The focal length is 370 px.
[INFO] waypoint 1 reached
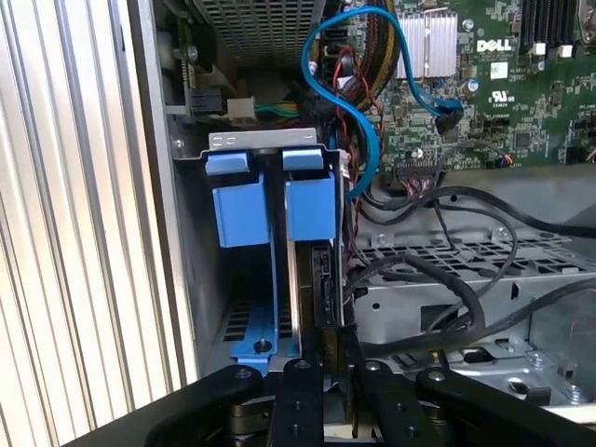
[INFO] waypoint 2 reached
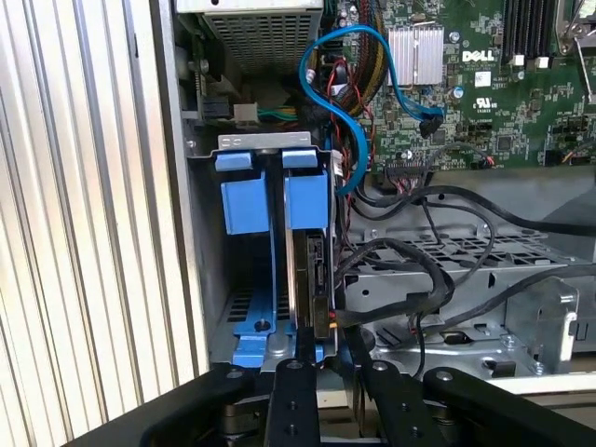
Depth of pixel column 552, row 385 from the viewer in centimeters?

Estimated at 19.7 centimeters.

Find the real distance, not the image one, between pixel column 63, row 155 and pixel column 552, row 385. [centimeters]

Somewhere around 39.0 centimeters.

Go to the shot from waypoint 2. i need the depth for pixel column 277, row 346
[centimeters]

Depth: 21.1 centimeters.

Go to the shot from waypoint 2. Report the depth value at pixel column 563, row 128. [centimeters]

That's 31.2 centimeters.

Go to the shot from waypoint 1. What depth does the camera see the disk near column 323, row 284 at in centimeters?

17.2 centimeters.

